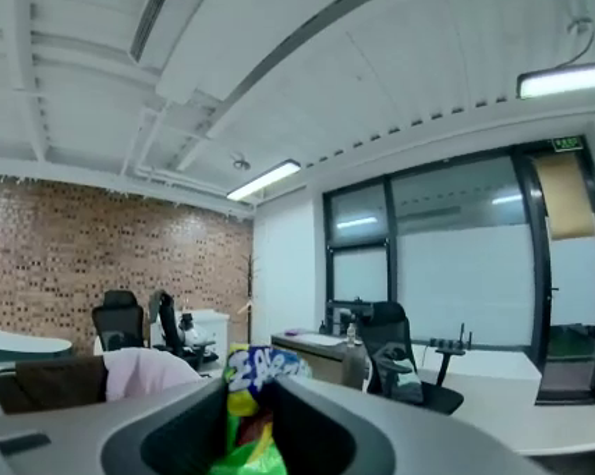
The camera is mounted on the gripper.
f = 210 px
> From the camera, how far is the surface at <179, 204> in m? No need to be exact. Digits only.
3.1
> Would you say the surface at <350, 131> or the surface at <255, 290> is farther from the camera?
surface at <255, 290>
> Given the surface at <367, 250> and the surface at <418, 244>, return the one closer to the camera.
surface at <418, 244>
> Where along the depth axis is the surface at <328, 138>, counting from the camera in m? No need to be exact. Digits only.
2.6
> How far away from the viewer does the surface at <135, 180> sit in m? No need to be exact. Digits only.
2.5
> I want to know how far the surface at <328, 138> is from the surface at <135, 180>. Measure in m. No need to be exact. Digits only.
2.7
